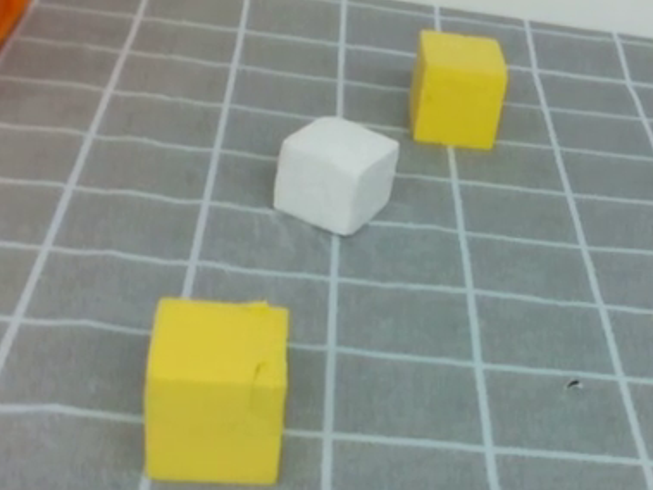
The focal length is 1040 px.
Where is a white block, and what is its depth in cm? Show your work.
Location: (335, 171)
Opposite edges: (280, 156), (389, 193)
Size in pixels = √((389 - 280)² + (193 - 156)²) = 115 px
Real size ≈ 4.4 cm
Depth = focal length × real size / size in pixels = 1040 × 4.4 / 115 = 39.8 cm
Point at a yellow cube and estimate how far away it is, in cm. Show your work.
Location: (216, 368)
Opposite edges: (210, 481), (221, 304)
Size in pixels = √((221 - 210)² + (481 - 304)²) = 177 px
Real size ≈ 4.7 cm
Depth = focal length × real size / size in pixels = 1040 × 4.7 / 177 = 27.6 cm
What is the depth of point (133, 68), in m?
0.450
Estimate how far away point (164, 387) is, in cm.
25.8
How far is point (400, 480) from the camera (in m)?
0.293
